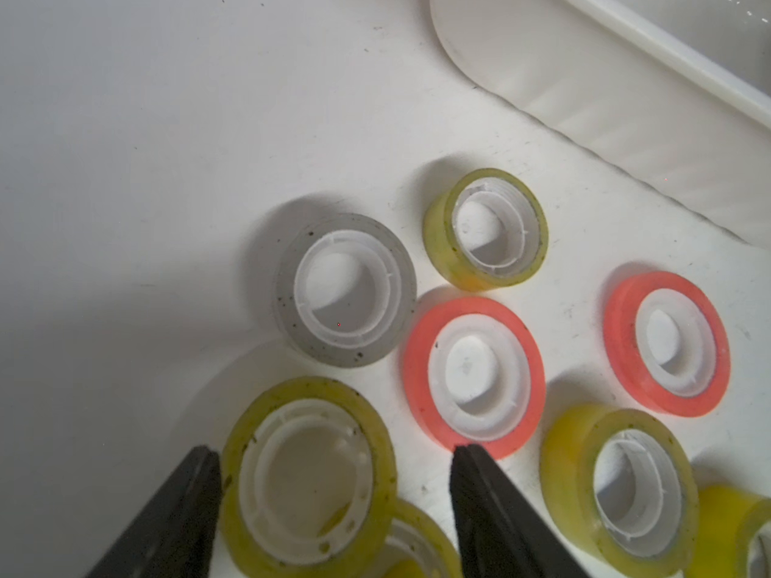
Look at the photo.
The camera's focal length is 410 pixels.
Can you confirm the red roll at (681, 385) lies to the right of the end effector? yes
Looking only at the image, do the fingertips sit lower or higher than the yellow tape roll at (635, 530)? In the image, the fingertips appear higher than the yellow tape roll at (635, 530).
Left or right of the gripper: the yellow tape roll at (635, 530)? Going by the photo, right.
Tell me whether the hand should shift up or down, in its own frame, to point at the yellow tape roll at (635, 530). Move the gripper down.
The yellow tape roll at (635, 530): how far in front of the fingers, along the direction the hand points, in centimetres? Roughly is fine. 2 cm from the fingertips.
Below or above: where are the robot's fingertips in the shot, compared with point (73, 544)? The robot's fingertips appear above point (73, 544) in the shot.
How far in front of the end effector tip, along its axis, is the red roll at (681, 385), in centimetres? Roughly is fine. Around 6 cm to go.
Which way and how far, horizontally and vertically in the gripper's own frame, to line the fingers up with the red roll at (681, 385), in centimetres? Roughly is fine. You'd move 14 cm to the right and 4 cm down.
